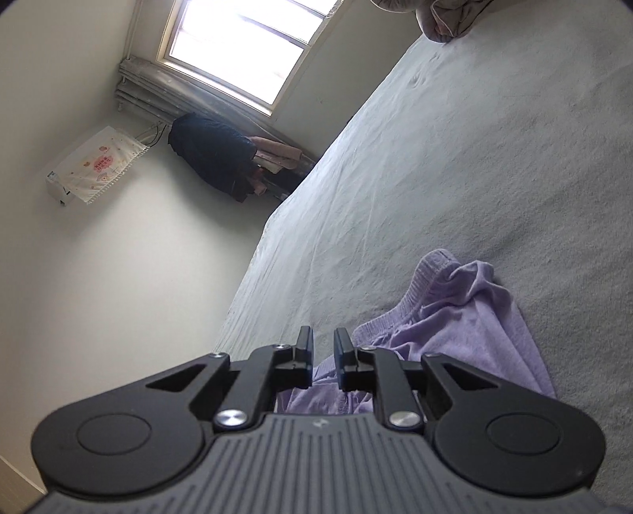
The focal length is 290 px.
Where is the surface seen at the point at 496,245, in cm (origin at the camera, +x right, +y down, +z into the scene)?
(10.3, -0.9, 14.7)

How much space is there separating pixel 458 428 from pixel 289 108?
102.98 inches

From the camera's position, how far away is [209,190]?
2.51m

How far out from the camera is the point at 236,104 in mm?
2313

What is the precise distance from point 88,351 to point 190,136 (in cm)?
193.0

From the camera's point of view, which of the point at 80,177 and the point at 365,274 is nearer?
the point at 365,274

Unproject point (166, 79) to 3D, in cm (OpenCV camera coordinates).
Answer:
(-141.3, -169.7, 207.3)

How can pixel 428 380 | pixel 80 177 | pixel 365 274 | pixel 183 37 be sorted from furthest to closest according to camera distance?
pixel 183 37 → pixel 80 177 → pixel 365 274 → pixel 428 380

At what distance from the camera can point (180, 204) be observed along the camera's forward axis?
7.534 feet

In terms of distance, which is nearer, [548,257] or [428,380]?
[428,380]

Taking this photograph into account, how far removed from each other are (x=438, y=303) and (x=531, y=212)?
0.07 meters

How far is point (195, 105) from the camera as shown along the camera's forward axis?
225.0cm

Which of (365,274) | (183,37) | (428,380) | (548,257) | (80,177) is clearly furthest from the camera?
(183,37)

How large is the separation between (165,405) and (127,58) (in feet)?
10.85

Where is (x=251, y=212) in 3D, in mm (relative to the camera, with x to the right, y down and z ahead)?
(-619, -452, 2637)

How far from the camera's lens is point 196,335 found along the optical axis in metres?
1.89

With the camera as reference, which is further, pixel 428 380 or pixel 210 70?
pixel 210 70

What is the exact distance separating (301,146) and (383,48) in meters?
1.15

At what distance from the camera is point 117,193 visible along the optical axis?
1.99 m

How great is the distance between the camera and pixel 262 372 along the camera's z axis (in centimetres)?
7.8

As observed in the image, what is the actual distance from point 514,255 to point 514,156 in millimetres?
80

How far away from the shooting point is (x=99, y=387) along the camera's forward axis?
53.02 inches

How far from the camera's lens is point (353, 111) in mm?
2134
